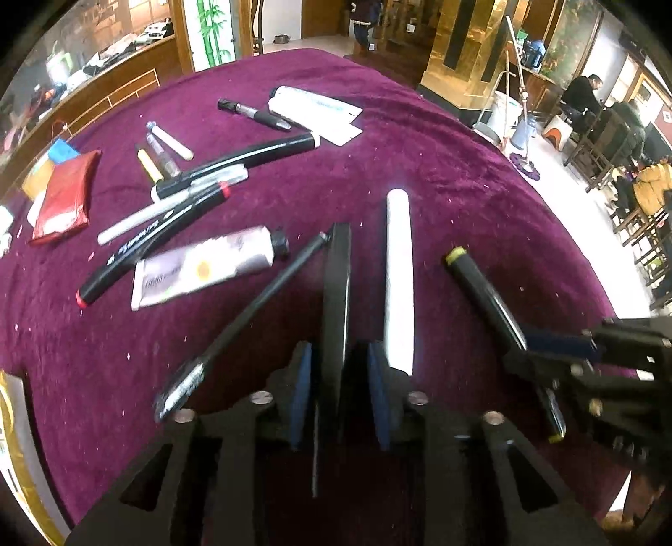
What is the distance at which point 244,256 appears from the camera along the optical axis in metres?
0.134

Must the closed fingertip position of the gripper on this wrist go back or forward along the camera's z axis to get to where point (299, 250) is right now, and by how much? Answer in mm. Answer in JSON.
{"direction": "forward", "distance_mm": 26}

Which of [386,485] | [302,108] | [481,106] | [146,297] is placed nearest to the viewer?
[386,485]

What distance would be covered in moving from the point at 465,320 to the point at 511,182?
0.163 metres

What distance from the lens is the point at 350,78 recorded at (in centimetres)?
28.6

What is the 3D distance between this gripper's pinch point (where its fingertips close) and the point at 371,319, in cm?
2.6

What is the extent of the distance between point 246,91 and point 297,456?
393mm

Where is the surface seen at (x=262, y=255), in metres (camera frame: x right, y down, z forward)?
(-0.041, -0.015, 0.137)

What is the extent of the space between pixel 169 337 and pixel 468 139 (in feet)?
1.057

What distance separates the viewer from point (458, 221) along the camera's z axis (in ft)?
0.575

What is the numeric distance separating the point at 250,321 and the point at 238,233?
50 millimetres

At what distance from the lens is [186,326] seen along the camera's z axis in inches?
5.14

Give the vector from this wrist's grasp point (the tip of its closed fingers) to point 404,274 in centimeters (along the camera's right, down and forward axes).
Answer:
(3.7, -3.9, 0.9)

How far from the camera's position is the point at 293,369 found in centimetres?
9.4

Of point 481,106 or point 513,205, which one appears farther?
point 481,106

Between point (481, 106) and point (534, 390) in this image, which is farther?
point (481, 106)

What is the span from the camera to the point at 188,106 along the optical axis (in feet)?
0.821

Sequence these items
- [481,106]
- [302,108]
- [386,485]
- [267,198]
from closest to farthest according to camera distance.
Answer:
1. [386,485]
2. [267,198]
3. [302,108]
4. [481,106]

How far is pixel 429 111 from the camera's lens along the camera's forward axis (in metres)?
0.233

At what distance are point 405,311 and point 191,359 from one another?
0.119 meters

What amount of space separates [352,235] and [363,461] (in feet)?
0.435

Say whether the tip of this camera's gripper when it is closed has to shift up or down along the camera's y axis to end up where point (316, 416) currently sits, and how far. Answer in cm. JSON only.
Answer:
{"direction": "down", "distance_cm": 2.5}

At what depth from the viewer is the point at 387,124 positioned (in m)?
0.230

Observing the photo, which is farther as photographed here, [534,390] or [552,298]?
[552,298]

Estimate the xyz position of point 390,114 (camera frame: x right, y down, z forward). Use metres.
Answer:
(0.059, -0.185, 0.236)

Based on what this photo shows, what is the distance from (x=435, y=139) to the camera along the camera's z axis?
22.4 centimetres

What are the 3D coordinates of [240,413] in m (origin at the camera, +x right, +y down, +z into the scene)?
(-0.030, 0.041, 0.069)
